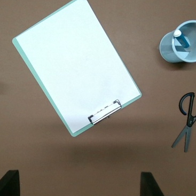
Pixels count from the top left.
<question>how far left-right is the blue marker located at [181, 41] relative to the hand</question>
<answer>20.8 cm to the right</answer>
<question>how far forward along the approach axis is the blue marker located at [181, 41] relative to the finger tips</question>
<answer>31.9 cm</answer>
